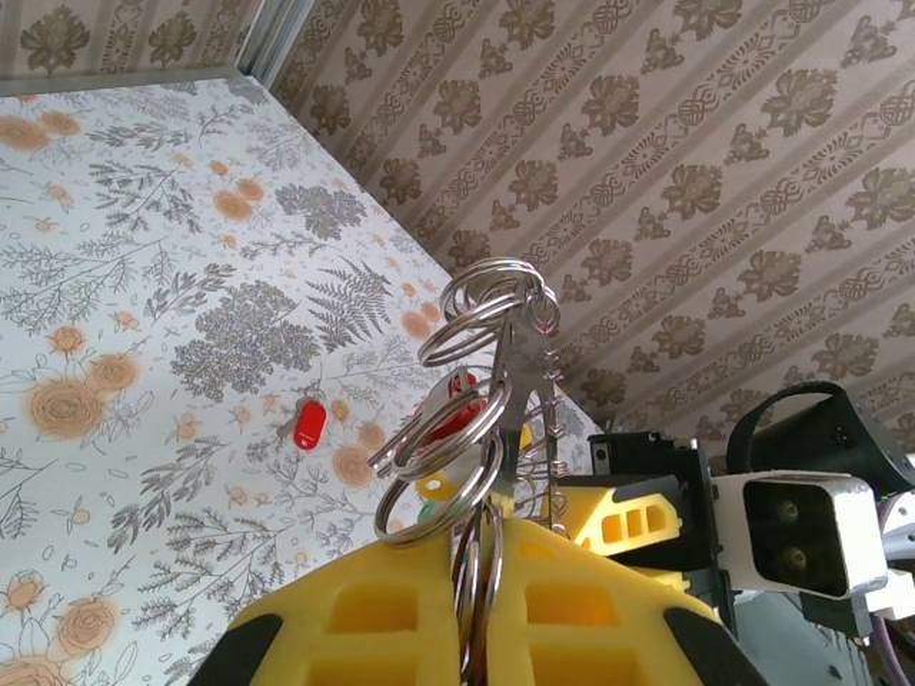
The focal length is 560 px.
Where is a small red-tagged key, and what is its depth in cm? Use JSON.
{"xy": [306, 435], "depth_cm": 48.0}
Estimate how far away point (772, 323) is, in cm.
70.0
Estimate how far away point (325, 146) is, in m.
0.820
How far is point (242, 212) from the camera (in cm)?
59.2
